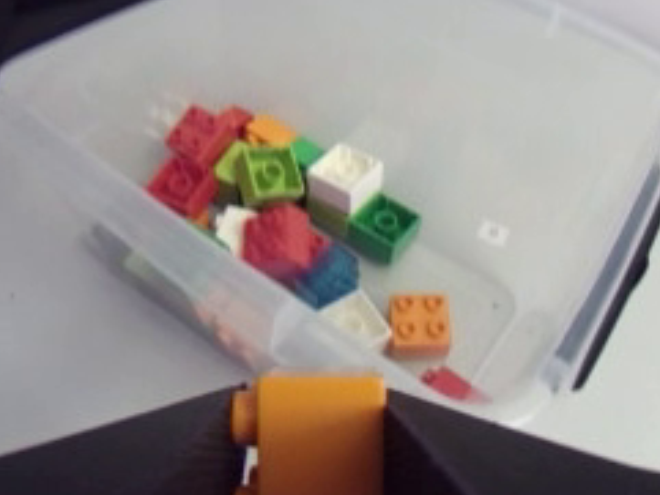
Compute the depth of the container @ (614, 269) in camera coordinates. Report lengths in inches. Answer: 7.0
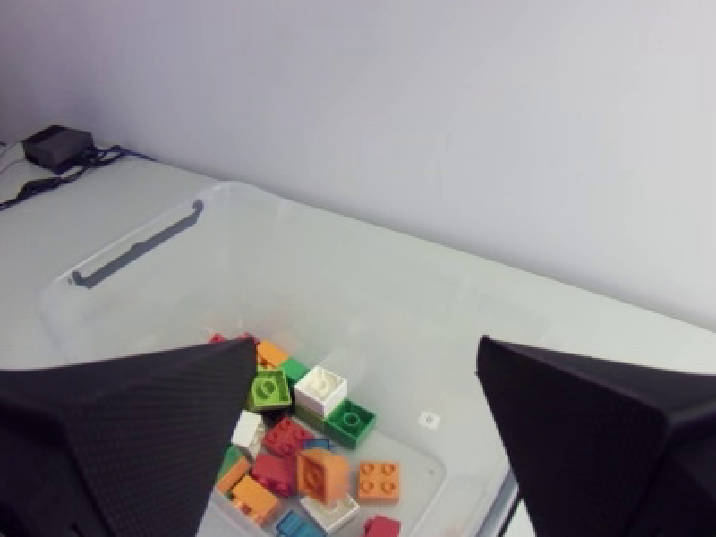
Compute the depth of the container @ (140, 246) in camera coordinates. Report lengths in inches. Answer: 10.5
